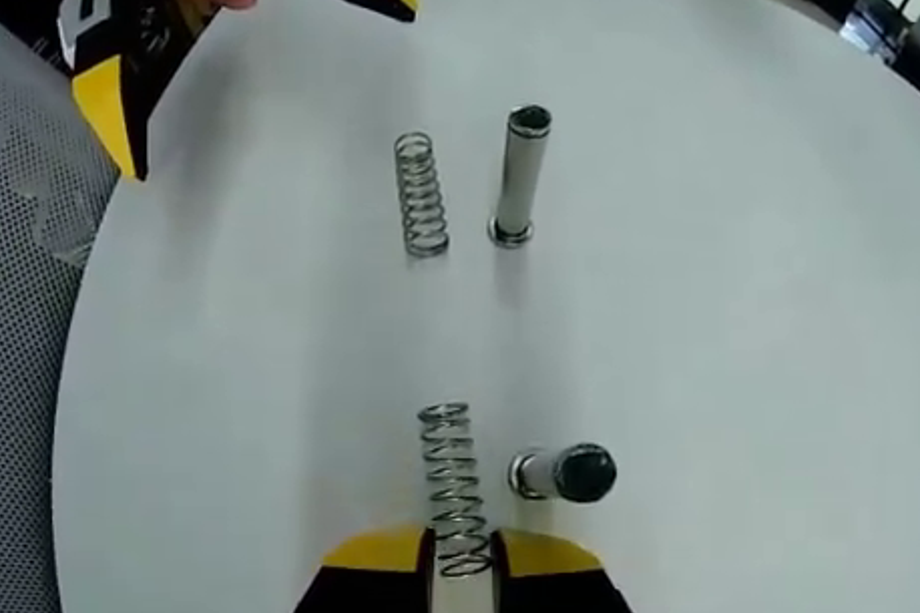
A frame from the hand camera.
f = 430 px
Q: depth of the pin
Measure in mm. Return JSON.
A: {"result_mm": 66}
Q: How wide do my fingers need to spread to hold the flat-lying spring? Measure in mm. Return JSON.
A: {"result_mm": 15}
